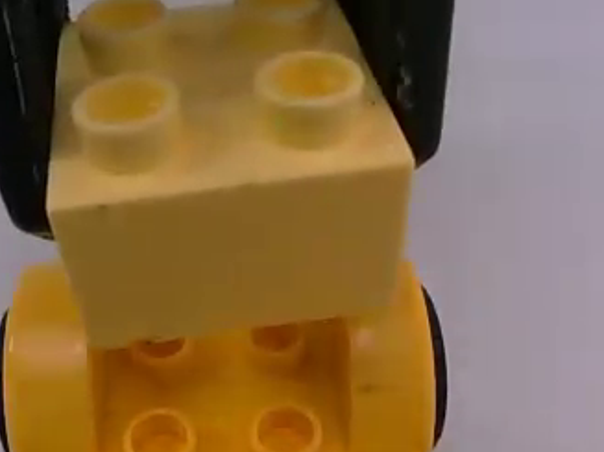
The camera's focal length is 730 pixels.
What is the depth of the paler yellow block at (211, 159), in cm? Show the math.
Real size ≈ 3.3 cm
Edge pixels: (50, 180), (402, 135)
Apparent size = √((402 - 50)² + (180 - 135)²) = 355 px
Depth = focal length · real size / apparent size = 730 · 3.3 / 355 = 6.8 cm
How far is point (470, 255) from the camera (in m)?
0.143
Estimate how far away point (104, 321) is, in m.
0.077
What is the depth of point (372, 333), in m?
0.097
